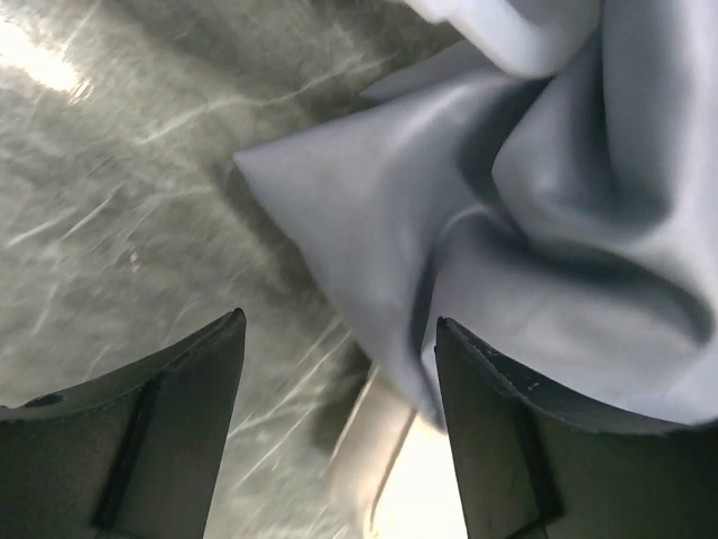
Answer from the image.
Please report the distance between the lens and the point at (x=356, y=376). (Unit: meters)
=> Roughly 0.267 m
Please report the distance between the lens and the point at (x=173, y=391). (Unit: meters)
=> Roughly 0.093 m
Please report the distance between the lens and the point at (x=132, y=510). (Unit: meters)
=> Roughly 0.078 m
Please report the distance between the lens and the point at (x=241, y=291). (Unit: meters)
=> Roughly 0.205 m
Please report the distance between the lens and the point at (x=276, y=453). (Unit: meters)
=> Roughly 0.245 m
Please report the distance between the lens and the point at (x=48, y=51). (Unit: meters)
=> Roughly 0.140 m
